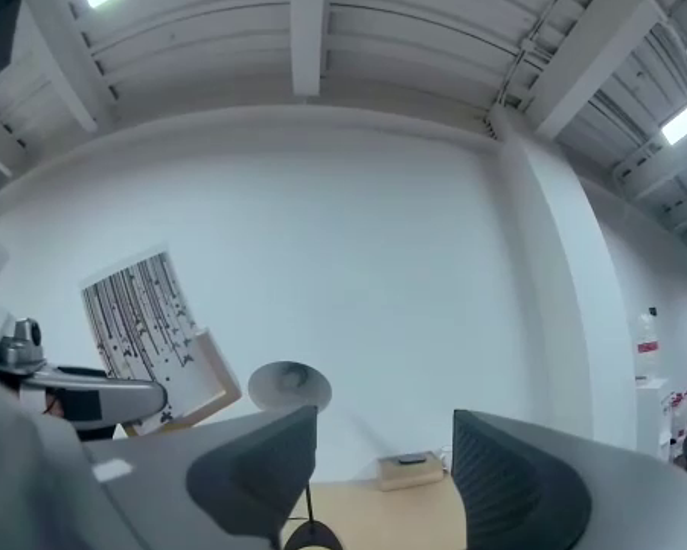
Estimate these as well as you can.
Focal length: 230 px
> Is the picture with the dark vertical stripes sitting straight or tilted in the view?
It's tilted in the view.
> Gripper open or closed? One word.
Open
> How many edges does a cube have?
A cube has 12 edges.
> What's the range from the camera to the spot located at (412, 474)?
58.7 centimetres
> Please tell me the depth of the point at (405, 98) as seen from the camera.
133.4 centimetres
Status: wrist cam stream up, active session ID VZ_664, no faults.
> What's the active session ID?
The active session ID is VZ_664.
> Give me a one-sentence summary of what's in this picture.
A wide-angle view past two dark gripper fingers shows a white wall, a tilted picture with dark vertical stripes, a lamp, a small wooden box on a tabletop, and a white beamed ceiling.
